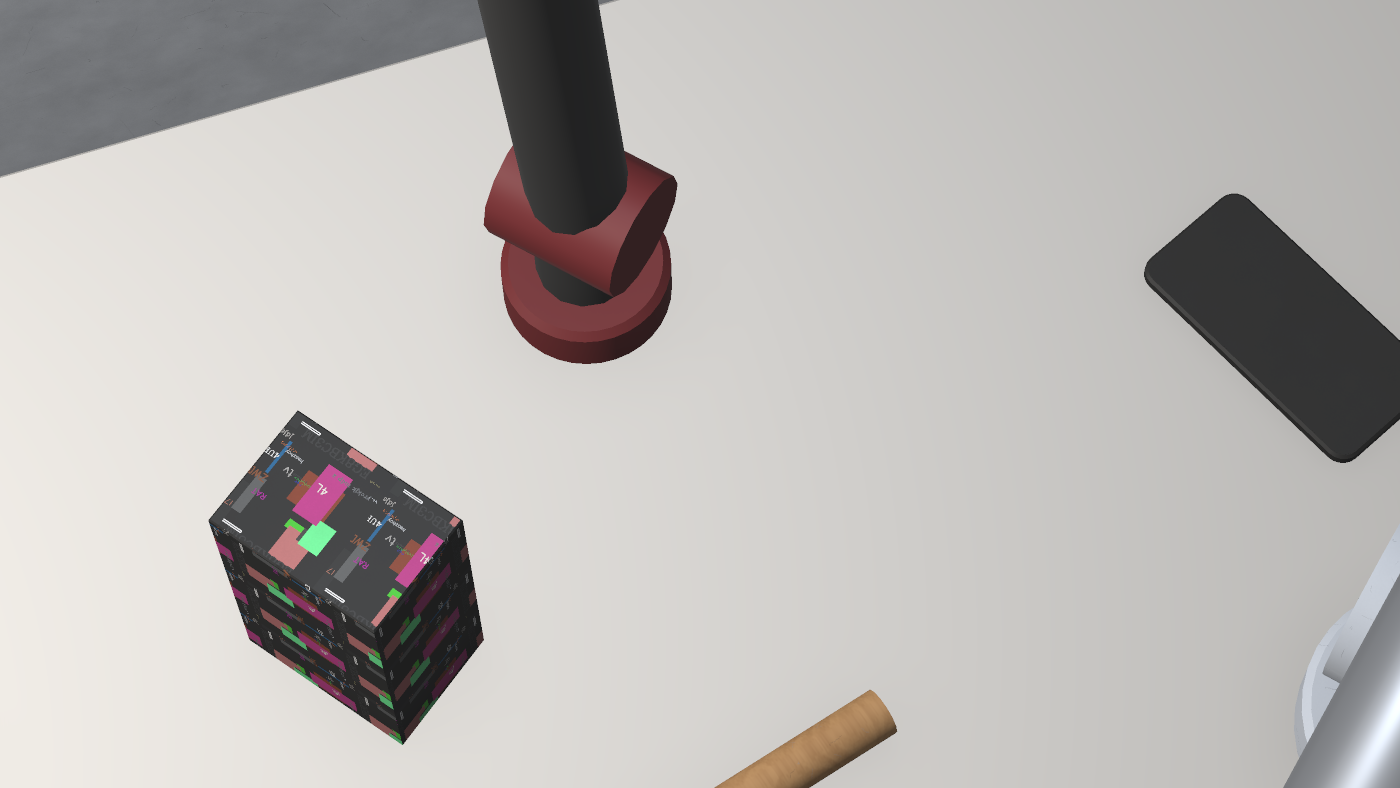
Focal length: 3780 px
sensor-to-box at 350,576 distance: 171 cm
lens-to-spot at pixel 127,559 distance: 189 cm
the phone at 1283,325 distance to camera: 193 cm
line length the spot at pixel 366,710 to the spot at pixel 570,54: 38 cm
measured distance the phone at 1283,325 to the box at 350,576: 52 cm
